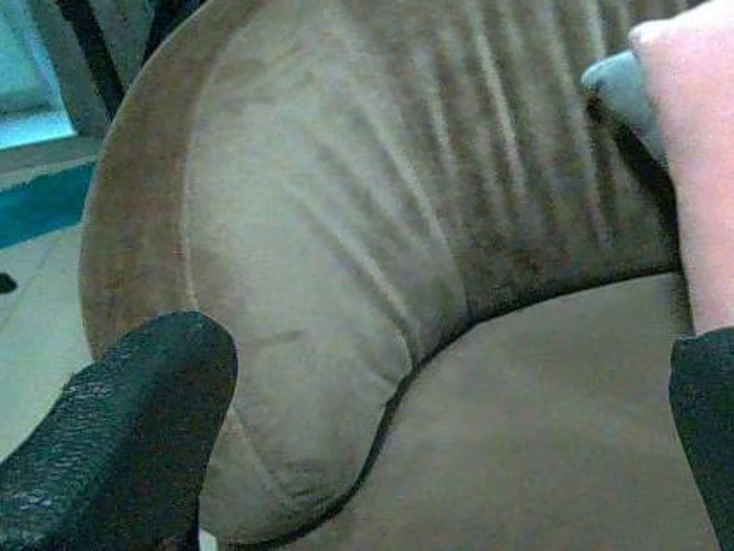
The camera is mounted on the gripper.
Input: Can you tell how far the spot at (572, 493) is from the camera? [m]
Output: Approximately 0.480 m
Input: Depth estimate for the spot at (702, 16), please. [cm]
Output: Approximately 39.9 cm
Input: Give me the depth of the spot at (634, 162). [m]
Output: Approximately 0.605 m
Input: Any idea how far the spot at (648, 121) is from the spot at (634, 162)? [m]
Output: Approximately 0.075 m
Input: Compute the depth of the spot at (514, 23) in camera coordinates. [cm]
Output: Approximately 58.8 cm
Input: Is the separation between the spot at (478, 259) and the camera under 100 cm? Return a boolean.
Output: True
